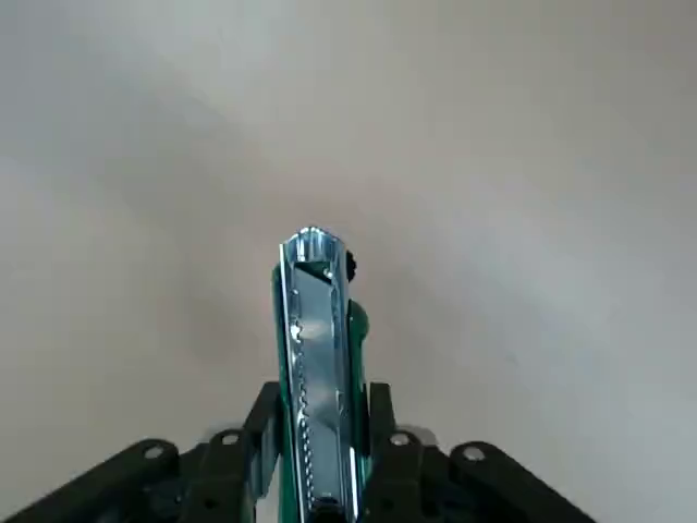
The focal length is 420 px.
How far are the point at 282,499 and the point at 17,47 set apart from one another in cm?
27.2

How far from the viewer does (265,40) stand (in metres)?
0.238

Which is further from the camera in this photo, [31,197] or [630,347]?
[630,347]

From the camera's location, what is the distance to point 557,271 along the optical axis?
29.3 centimetres

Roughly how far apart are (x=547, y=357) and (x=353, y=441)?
22.9 centimetres

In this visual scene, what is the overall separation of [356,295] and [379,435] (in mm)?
181

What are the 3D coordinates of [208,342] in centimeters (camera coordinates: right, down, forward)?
(-9.9, 5.2, 29.4)

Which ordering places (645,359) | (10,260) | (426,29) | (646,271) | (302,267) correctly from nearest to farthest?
(302,267), (426,29), (10,260), (646,271), (645,359)

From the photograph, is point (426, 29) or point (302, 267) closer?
point (302, 267)

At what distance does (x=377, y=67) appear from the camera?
24.6 cm

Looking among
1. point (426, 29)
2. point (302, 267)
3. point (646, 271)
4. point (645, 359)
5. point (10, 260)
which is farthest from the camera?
point (645, 359)

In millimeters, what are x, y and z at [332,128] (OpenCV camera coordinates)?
(-11, -84, 255)

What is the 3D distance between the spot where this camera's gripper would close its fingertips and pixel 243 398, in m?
0.175

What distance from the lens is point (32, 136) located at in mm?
247

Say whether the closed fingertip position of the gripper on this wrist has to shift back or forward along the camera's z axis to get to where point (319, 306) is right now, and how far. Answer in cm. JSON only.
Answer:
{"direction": "back", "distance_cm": 1.8}

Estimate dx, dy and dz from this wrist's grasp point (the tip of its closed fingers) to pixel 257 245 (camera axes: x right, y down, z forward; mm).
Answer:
(-52, -65, 119)

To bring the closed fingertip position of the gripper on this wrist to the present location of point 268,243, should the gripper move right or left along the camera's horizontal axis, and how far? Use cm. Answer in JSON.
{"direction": "left", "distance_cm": 4.5}

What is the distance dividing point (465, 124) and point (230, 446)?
0.227m

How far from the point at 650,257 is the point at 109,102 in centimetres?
36.6

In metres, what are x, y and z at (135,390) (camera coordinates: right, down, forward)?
(-0.155, 0.089, 0.302)

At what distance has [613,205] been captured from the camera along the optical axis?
0.281 metres

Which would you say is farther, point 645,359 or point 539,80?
point 645,359

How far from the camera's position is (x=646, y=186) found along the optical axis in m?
0.278

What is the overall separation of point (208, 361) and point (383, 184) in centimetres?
17.3

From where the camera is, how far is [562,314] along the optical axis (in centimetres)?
30.4

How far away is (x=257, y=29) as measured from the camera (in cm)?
23.6

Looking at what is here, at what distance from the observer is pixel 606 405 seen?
0.332m
